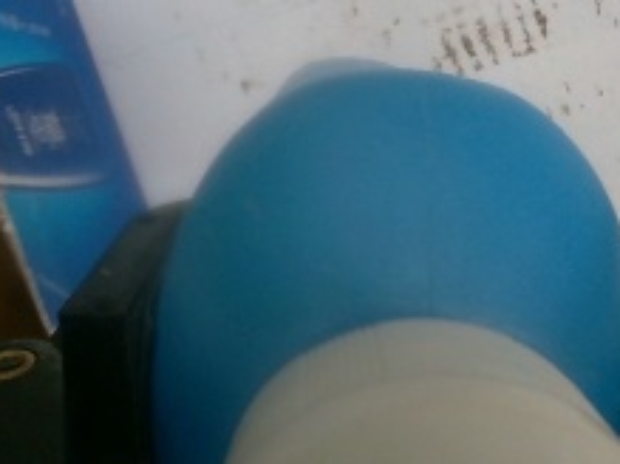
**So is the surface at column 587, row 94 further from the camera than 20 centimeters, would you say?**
Yes

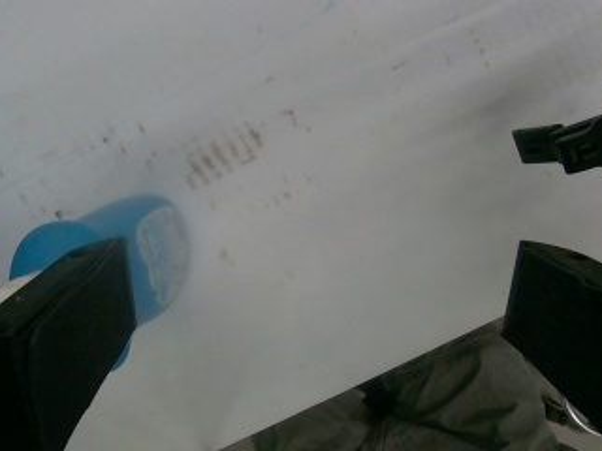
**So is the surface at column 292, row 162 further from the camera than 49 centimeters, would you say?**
No

